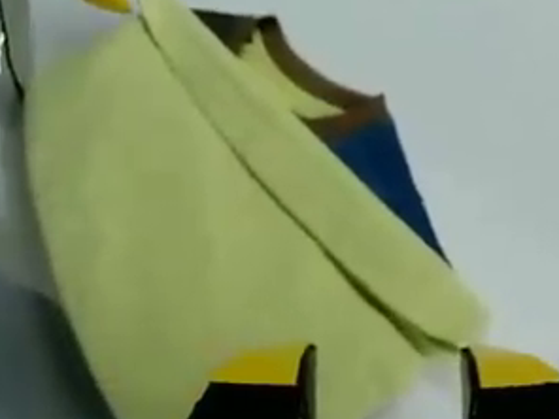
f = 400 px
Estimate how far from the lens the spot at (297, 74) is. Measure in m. ~0.259 m
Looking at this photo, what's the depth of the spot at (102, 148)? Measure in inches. ~9.8 in
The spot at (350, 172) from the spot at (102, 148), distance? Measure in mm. ~165 mm
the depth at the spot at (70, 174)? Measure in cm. ~24.3 cm
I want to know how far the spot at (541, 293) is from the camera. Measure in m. ~0.160 m
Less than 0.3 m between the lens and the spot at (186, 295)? Yes
